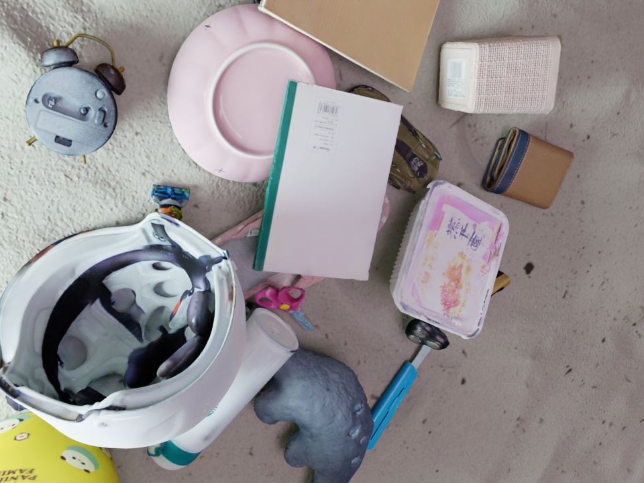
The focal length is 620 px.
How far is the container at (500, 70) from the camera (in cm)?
73.7
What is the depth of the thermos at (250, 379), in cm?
72.3
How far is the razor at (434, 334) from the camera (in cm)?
84.9
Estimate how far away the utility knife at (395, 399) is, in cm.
87.8
